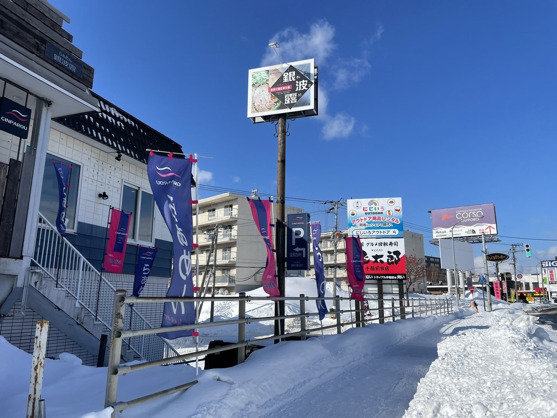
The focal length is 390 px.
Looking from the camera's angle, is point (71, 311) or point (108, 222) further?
point (108, 222)

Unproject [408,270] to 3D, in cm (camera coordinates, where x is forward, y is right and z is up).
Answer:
(6812, 2255, -1057)

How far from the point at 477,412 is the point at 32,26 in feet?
28.7

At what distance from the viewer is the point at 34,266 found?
788 centimetres

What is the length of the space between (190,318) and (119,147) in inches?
306

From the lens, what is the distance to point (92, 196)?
1084 centimetres

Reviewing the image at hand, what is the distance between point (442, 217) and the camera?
60562mm

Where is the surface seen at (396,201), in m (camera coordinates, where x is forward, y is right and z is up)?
(19.92, 5.96, 0.39)

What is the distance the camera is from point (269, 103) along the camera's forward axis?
13.3 m

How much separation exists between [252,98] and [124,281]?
731cm

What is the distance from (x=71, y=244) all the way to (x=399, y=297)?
1291cm

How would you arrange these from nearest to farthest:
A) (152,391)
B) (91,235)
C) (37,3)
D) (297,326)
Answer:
1. (152,391)
2. (37,3)
3. (91,235)
4. (297,326)

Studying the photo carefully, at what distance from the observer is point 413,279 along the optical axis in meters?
67.9

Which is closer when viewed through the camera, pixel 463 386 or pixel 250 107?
pixel 463 386

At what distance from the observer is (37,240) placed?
29.1 feet

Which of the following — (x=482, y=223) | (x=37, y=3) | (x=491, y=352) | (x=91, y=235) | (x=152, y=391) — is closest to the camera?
(x=152, y=391)

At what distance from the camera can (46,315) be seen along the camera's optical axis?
7.31 metres

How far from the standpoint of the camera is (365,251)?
1917 cm

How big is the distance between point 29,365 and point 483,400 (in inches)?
221

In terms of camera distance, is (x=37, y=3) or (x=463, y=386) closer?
(x=463, y=386)

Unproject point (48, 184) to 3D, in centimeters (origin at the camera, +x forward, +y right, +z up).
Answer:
(991, -579, 63)

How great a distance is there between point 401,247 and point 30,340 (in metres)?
15.3

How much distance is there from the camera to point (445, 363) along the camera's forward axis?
24.4 feet
